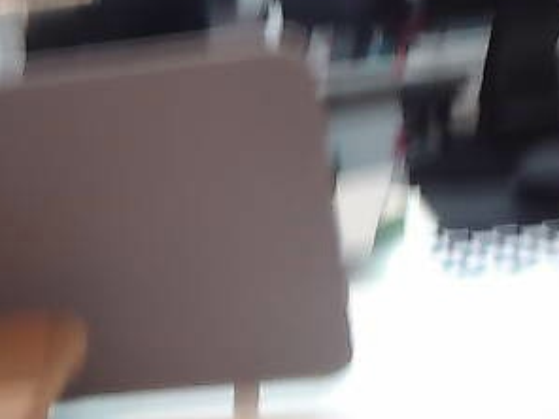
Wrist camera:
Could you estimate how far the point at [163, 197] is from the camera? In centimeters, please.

72.0

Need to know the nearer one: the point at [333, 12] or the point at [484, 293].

point at [484, 293]

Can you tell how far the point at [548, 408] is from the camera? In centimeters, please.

74.0

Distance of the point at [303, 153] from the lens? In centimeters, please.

71.0

